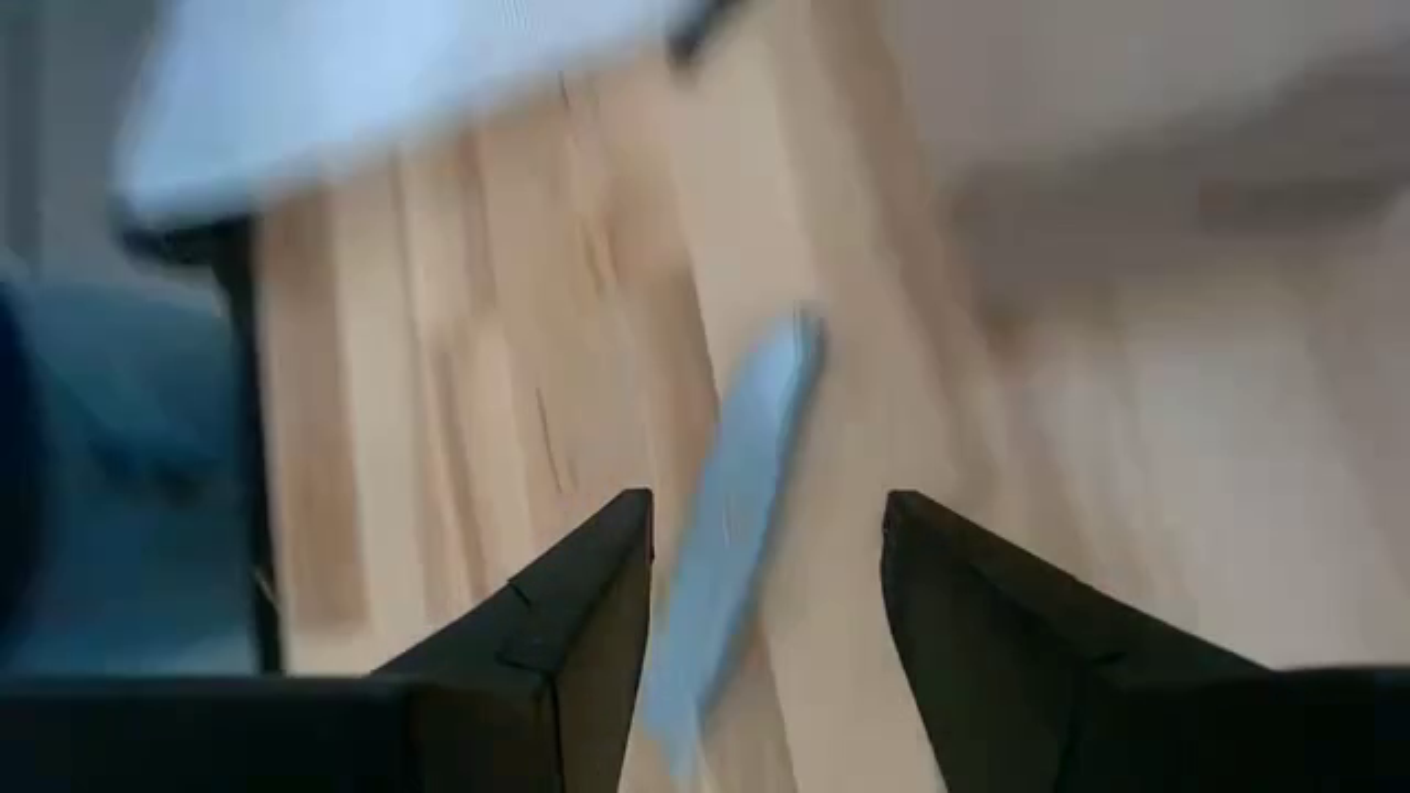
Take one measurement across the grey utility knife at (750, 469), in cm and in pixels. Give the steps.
Real size ≈ 16.6 cm
Edge pixels: (661, 747), (802, 309)
Size in the image = √((802 − 661)² + (747 − 309)²) = 460 px
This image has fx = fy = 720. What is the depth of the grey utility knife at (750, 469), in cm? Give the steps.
Depth = focal length × real size / size in the image = 720 × 16.6 / 460 = 26.0 cm
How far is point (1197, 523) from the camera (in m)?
0.209
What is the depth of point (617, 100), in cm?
29.9
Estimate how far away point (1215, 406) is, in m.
0.211
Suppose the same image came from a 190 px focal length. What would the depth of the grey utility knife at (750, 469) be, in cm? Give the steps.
Depth = focal length × real size / size in the image = 190 × 16.6 / 460 = 6.9 cm
